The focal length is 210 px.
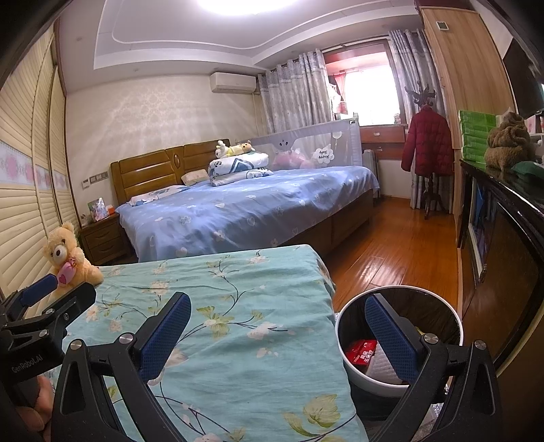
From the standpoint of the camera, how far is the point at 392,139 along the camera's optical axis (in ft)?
6.590

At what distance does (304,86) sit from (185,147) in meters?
1.815

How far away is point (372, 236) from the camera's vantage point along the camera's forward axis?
1.543 metres

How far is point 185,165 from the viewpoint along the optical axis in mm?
2410

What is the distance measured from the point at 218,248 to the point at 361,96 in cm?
289.1

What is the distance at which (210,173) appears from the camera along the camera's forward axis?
6.701 feet

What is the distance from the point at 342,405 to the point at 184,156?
2811mm

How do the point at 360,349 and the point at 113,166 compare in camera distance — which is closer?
the point at 360,349

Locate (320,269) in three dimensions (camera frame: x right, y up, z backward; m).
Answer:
(0.086, -0.069, -0.403)

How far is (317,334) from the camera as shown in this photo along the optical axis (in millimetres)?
242

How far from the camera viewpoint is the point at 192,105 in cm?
232.7

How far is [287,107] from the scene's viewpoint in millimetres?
2728

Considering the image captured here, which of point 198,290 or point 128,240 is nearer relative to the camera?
point 198,290

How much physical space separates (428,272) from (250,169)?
1670mm

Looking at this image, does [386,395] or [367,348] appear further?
[367,348]

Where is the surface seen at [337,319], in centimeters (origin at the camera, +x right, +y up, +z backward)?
(8.8, -12.4, -27.8)

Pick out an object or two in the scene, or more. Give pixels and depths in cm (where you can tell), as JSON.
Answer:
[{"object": "white round trash bin", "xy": [343, 326], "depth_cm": 28.9}, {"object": "red packet", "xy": [362, 352], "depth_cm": 28.0}, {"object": "dark cabinet", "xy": [503, 245]}]

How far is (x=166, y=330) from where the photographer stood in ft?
0.269
